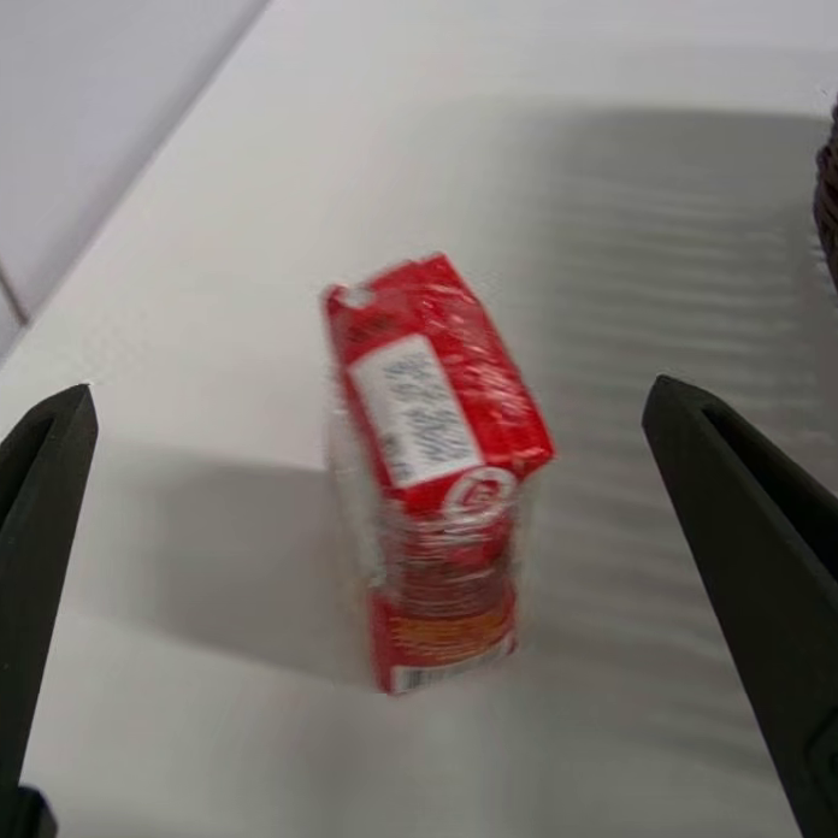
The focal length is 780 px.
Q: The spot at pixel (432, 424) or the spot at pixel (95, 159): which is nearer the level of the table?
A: The spot at pixel (95, 159).
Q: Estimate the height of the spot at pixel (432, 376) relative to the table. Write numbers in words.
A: Nine centimetres.
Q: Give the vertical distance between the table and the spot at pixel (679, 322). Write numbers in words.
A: Zero centimetres.
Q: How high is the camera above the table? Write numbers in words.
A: Nineteen centimetres.
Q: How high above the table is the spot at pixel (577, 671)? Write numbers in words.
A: Zero centimetres.
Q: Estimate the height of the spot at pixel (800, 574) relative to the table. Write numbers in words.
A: Eleven centimetres.
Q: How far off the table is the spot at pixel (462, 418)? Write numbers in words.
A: Nine centimetres.
